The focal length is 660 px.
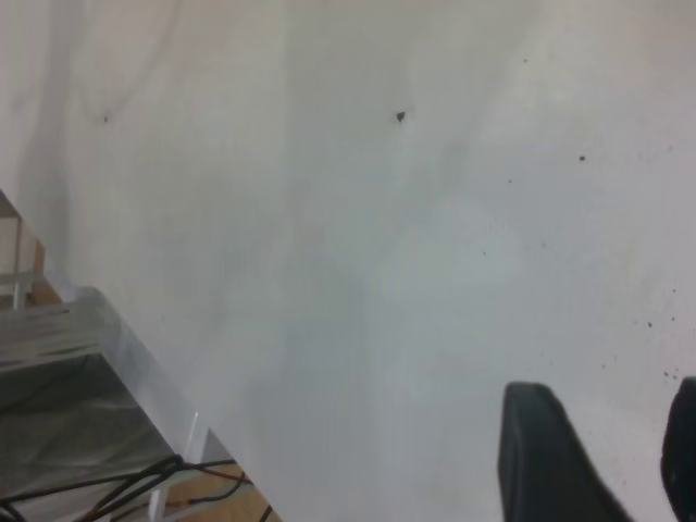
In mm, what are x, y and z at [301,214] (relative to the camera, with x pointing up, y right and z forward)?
(26, -20, 332)

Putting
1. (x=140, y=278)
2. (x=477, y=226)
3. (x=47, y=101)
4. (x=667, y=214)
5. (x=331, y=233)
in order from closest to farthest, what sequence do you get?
(x=667, y=214) → (x=477, y=226) → (x=331, y=233) → (x=140, y=278) → (x=47, y=101)

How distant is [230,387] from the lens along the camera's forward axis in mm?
400

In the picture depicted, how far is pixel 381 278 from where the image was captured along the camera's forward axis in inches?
11.68

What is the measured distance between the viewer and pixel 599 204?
0.220m

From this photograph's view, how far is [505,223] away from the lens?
247 millimetres

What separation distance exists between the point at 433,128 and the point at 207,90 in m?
0.168

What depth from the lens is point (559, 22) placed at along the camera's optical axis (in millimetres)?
223

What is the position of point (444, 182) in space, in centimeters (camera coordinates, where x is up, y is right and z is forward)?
(3.4, 4.1, 26.5)

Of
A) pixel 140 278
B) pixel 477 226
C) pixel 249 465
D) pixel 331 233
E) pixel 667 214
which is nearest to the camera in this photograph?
pixel 667 214

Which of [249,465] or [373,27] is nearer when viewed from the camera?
[373,27]

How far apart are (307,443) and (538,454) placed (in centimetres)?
26.7

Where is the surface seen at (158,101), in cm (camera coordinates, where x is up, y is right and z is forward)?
(10.5, -11.7, 42.4)

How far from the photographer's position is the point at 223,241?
38.7 centimetres

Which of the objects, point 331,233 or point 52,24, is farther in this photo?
point 52,24

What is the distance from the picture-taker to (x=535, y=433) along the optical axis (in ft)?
0.334

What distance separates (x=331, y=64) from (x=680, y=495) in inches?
9.34

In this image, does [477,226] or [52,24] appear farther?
[52,24]

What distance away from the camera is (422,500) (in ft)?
0.964

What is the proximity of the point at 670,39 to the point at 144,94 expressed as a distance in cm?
33.1

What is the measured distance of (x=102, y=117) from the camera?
484mm

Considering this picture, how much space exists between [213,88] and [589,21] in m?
0.223
